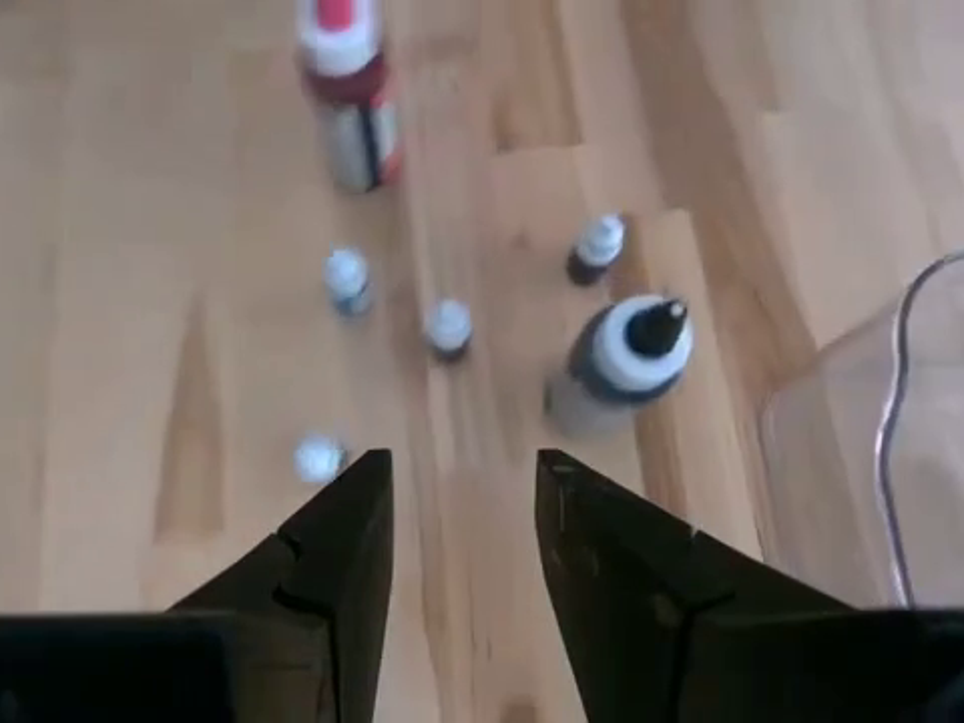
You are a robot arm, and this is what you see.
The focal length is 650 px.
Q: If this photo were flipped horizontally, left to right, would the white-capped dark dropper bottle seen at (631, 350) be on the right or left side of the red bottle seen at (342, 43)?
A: left
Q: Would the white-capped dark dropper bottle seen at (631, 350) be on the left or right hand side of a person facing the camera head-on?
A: left
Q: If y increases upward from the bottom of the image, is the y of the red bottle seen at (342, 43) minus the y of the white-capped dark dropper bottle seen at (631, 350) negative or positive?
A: positive
